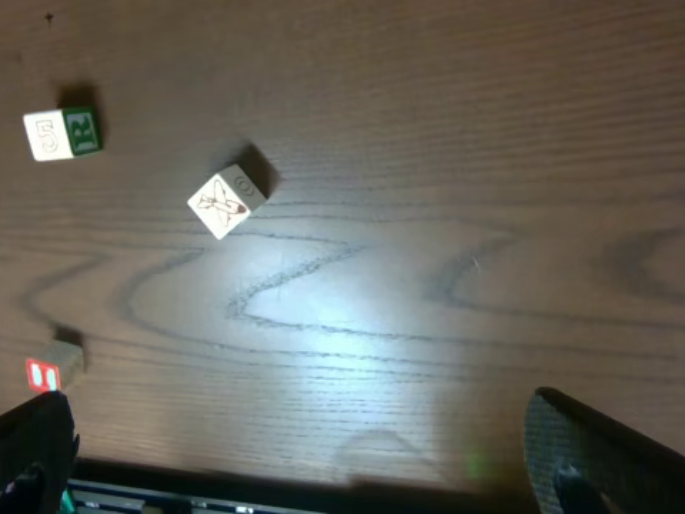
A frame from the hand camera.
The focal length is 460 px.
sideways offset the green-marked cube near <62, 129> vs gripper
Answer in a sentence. It comes to 5.6 inches to the left.
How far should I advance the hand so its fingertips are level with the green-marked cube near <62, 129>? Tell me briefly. 8.5 inches.
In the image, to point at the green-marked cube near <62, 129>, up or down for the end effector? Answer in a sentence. That's a move up.
